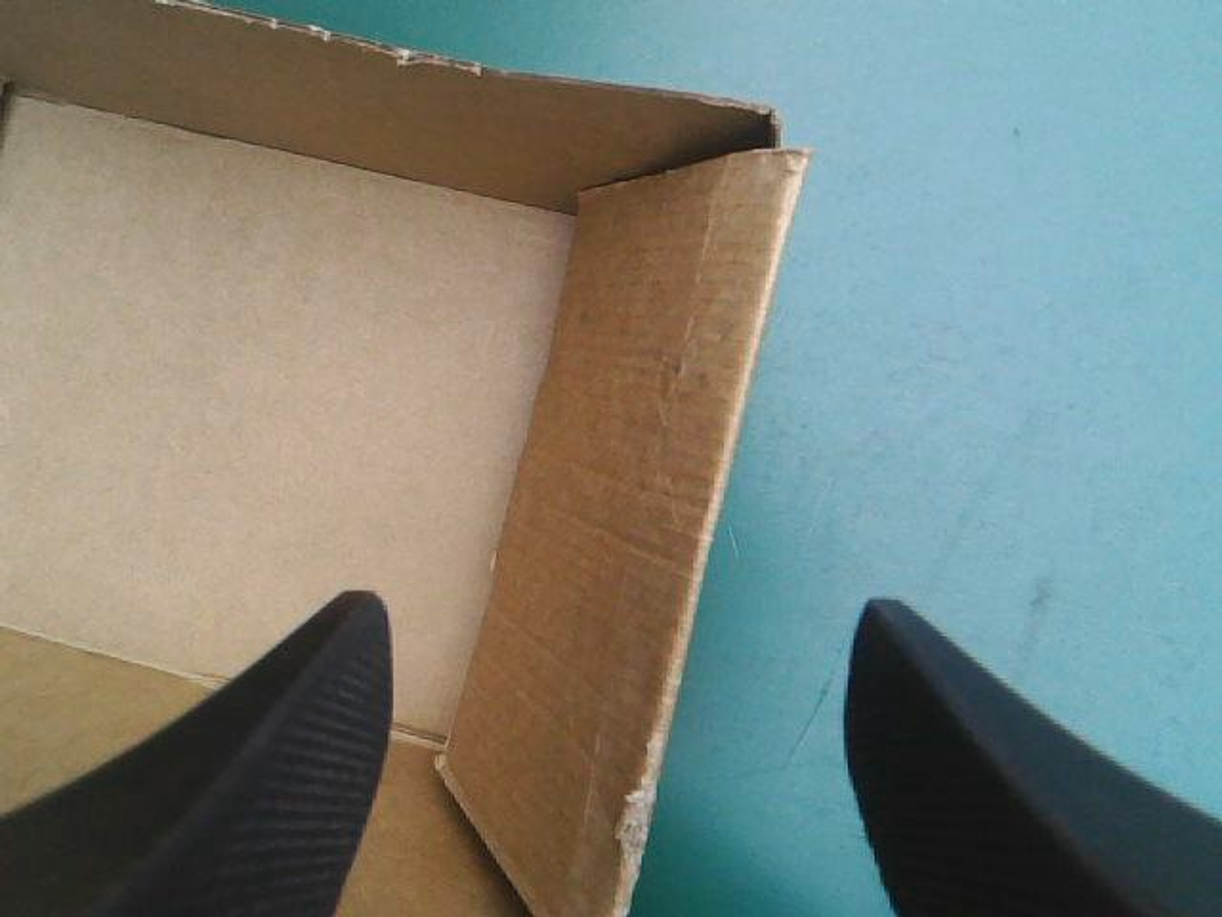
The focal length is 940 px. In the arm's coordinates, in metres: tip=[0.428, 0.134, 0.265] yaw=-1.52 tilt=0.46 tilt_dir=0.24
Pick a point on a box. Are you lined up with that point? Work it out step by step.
Box: at (396, 323)
Spot straight below the gripper: (663, 567)
Gap right in the picture ≈ -0.087 m
Gap up in the picture ≈ 0.077 m
Picture right, in the arm's axes = (cos(yaw), sin(yaw)) = (cos(-1.52), sin(-1.52)) = (0.051, -0.999)
Picture up, in the arm's axes = (-sin(yaw), cos(yaw)) = (0.999, 0.051)
Move = gap right · picture right + gap up · picture up = -0.087 · (0.051, -0.999) + 0.077 · (0.999, 0.051) = (0.072, 0.091) m
Goal = tip + move = (0.428, 0.134) + (0.072, 0.091) = (0.500, 0.225) m
Length of the move = √(0.072² + 0.091²) = 0.116 m
Lined up (within 0.02 m)? 0.116 ≥ 0.02, so no
